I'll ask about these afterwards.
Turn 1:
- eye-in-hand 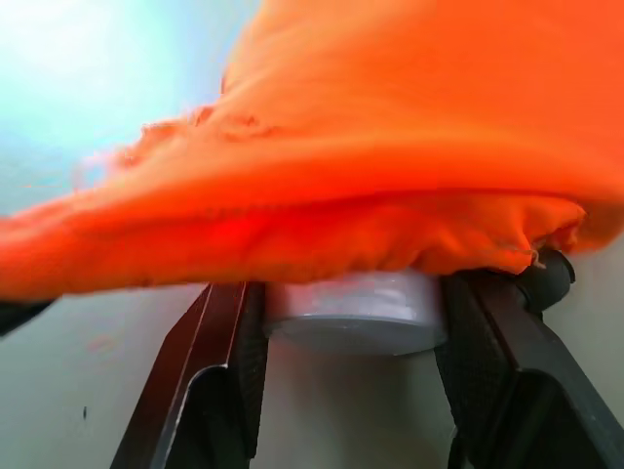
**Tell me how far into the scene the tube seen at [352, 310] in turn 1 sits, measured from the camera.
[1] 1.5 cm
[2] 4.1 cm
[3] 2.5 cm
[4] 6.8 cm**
4

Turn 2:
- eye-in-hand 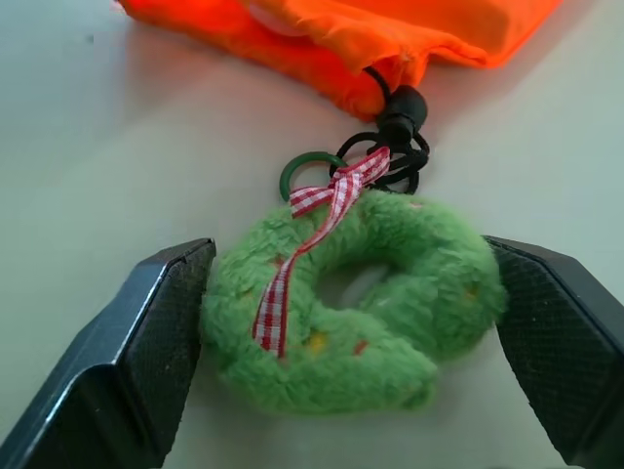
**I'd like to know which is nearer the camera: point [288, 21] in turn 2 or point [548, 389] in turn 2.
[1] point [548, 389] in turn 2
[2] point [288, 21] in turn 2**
1

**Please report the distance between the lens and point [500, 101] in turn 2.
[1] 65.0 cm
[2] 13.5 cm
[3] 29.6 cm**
2

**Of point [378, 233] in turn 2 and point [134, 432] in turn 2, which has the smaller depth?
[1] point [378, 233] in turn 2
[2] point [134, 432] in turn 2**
2

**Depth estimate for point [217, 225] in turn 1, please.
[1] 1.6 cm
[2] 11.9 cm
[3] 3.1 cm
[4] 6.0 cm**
4

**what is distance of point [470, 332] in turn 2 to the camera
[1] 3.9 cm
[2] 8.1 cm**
2

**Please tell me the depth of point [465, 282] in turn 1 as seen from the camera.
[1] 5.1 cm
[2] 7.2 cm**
2

